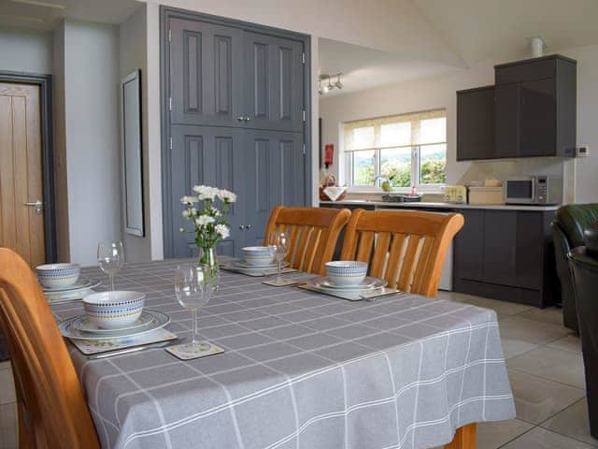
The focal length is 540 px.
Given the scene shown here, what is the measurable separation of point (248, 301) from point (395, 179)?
17.5 ft

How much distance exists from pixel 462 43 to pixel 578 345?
3.24 m

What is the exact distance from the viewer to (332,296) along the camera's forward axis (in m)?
1.56

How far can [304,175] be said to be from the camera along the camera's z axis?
4.44 m

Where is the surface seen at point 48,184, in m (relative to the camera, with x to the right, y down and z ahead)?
(-2.12, -0.34, 4.55)

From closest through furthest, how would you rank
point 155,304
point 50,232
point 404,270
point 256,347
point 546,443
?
1. point 256,347
2. point 155,304
3. point 404,270
4. point 546,443
5. point 50,232

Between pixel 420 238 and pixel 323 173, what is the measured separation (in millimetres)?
5696

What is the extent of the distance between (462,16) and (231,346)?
4837mm

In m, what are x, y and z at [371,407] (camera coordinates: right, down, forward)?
(0.14, 0.36, 1.05)

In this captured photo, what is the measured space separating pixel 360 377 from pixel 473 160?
4803 mm

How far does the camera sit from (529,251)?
455 cm

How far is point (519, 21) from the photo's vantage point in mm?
4832

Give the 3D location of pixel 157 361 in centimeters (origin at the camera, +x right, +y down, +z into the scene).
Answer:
(-27, 26, 101)

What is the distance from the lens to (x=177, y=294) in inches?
41.8

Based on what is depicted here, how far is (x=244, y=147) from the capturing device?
4055 millimetres

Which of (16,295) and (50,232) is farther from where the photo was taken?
(50,232)

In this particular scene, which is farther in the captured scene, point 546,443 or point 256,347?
point 546,443

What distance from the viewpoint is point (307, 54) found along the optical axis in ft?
14.4

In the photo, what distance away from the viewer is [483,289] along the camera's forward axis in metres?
4.95

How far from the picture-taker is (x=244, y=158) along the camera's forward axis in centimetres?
406

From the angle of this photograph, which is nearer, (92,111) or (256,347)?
(256,347)

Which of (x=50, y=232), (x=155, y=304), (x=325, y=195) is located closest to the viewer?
(x=155, y=304)

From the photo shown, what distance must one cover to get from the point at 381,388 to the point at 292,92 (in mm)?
3535
